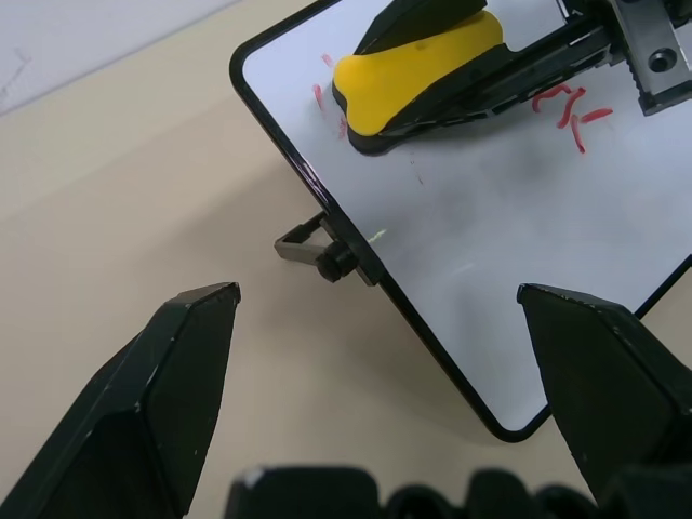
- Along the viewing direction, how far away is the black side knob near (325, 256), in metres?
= 0.162
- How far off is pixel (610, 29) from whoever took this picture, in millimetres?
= 130
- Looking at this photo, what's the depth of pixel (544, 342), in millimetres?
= 96
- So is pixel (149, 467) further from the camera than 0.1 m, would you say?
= no
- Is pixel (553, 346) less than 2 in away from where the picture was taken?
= no
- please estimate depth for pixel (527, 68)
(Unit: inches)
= 5.3
